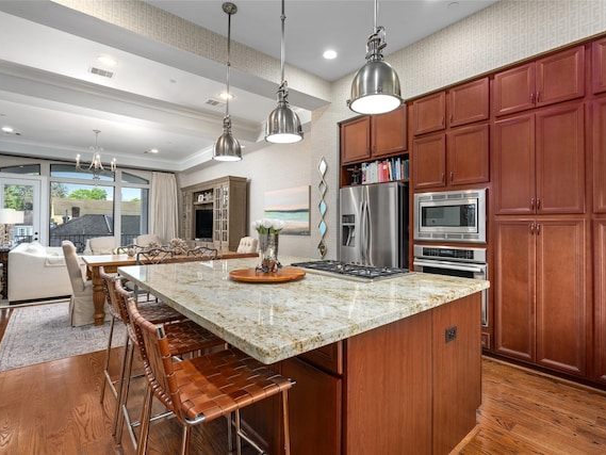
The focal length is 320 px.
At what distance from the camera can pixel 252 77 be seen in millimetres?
3398

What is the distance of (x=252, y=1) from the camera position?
2.66 meters

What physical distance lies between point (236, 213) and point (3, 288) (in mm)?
3854

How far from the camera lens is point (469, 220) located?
2796mm

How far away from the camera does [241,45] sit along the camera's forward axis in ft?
10.8

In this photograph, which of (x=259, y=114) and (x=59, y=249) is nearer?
(x=259, y=114)

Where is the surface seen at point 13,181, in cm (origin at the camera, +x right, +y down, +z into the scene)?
(-631, -100, 727)

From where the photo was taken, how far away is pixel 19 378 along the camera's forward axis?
102 inches

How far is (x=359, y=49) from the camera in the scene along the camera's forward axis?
132 inches

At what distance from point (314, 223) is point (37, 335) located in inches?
133

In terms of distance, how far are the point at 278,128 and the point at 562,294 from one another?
7.86 feet

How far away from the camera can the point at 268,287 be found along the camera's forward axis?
5.49 ft

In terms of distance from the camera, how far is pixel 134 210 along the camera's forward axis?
8962 mm

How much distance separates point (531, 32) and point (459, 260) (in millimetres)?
1894

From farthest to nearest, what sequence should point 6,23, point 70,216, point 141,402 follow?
point 70,216 > point 6,23 > point 141,402

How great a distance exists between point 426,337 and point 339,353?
531 millimetres

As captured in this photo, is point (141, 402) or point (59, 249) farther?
point (59, 249)

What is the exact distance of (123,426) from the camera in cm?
188

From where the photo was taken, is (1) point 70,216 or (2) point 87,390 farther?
(1) point 70,216

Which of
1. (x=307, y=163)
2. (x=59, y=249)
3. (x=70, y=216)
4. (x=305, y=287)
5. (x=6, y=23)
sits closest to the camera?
(x=305, y=287)

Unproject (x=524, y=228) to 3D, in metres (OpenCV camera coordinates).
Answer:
(1.76, 0.01, 2.50)

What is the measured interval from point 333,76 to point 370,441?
383 cm

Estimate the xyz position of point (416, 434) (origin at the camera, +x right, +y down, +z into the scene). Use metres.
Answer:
(0.49, 0.88, 1.36)
